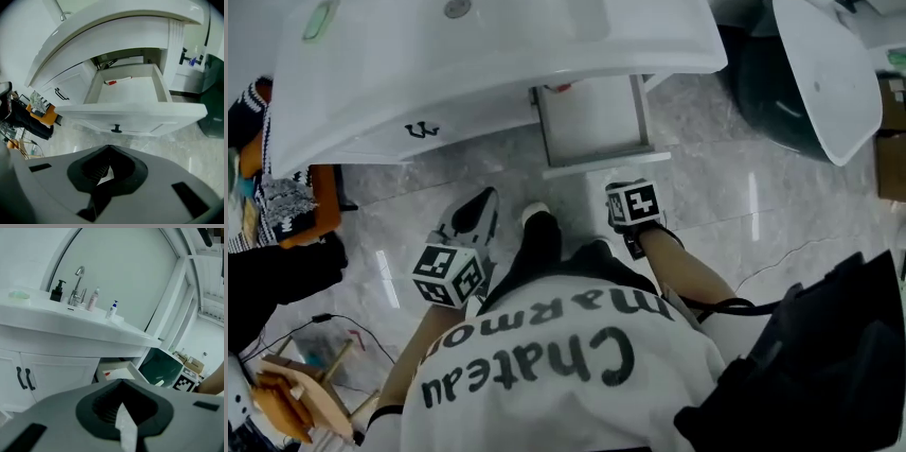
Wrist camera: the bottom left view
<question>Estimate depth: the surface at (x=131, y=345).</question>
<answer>393 mm</answer>
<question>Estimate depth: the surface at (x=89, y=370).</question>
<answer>351 mm</answer>
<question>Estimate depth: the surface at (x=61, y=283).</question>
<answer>428 mm</answer>
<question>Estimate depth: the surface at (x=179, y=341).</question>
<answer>2272 mm</answer>
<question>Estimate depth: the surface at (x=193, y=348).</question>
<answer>2578 mm</answer>
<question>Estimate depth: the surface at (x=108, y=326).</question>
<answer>243 mm</answer>
